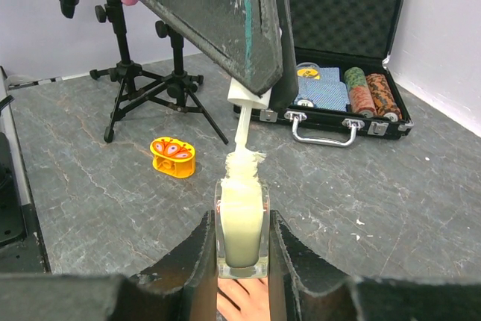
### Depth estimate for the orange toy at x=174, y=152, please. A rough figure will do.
Around 17 in

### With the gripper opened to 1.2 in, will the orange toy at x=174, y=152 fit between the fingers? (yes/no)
No

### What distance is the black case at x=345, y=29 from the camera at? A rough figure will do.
Around 26 in

